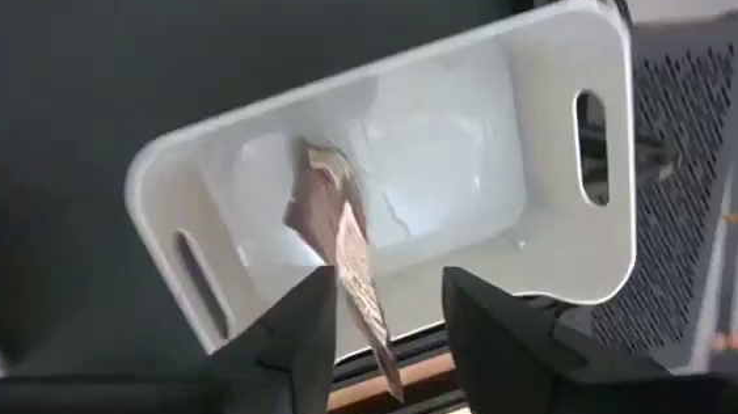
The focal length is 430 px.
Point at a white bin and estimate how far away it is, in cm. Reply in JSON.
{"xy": [542, 267], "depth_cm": 23.2}
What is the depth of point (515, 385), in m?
0.071
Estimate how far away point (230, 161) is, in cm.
23.0
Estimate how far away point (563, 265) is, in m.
0.224
